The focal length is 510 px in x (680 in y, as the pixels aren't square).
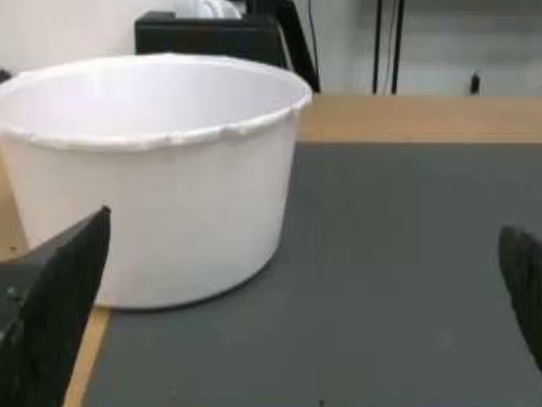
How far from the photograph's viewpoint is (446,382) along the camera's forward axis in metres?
0.28

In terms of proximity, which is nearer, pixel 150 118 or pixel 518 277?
pixel 518 277

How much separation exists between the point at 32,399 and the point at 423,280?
12.42 inches

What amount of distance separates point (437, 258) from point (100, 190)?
251mm

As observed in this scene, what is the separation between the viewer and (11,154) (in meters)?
0.29

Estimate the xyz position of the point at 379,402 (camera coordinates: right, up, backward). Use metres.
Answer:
(0.057, -0.078, -0.262)

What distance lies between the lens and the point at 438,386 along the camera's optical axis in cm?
27.3

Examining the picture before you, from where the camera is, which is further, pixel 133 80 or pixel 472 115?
pixel 472 115

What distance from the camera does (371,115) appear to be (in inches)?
29.26

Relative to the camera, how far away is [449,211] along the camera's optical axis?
46.1cm

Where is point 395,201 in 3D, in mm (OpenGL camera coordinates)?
(117, 1, -475)

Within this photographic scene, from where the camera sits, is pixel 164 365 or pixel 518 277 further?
pixel 164 365

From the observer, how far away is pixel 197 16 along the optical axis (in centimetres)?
75.1

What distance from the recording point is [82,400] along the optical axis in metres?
0.26

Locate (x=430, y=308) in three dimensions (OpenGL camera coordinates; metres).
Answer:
(0.106, -0.052, -0.334)

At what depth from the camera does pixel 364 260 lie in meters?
0.38

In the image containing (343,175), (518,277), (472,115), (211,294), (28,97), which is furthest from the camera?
(472,115)

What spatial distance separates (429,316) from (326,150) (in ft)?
0.93

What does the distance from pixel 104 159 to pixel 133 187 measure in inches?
0.76

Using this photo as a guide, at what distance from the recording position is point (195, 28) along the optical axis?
2.318ft

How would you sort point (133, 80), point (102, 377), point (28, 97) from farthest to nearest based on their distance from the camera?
point (133, 80)
point (28, 97)
point (102, 377)

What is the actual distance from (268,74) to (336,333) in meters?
0.19

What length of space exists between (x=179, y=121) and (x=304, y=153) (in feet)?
0.54
